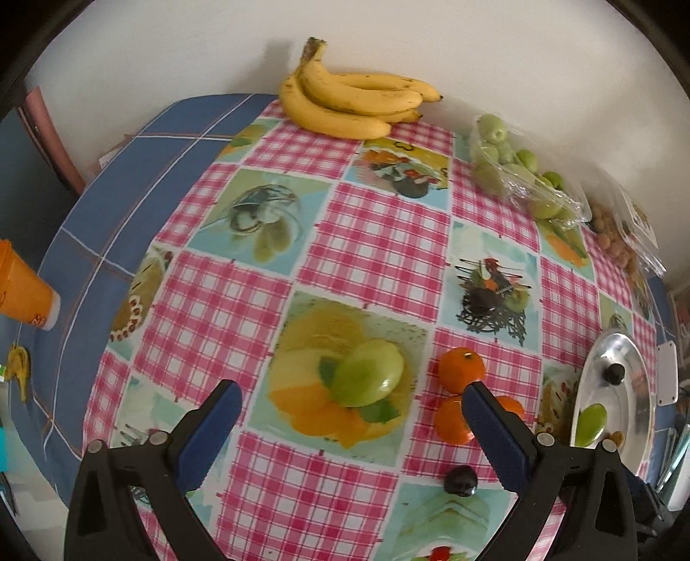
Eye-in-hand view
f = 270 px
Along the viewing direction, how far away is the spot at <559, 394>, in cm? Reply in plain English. Depth: 19.3cm.
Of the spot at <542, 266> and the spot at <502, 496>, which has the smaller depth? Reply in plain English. The nearer one is the spot at <502, 496>.
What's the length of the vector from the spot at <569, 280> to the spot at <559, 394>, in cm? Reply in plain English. It comes to 14.3cm.
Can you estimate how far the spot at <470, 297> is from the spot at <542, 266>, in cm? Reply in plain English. Best guess: 12.6cm.
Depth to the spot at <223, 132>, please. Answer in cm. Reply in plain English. Close to 29.1cm.
